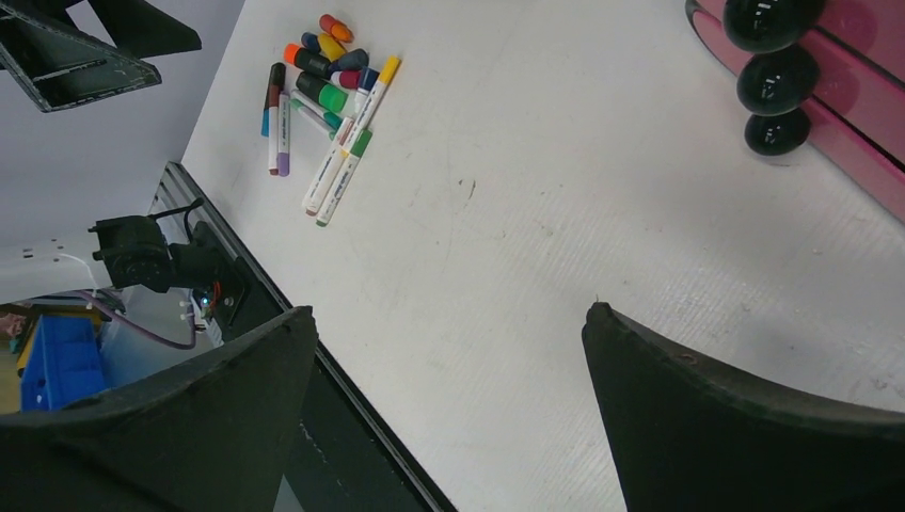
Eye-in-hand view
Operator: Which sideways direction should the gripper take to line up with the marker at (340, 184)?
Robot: left
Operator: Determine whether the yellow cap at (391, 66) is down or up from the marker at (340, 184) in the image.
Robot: up
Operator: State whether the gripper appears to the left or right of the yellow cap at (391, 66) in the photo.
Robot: right
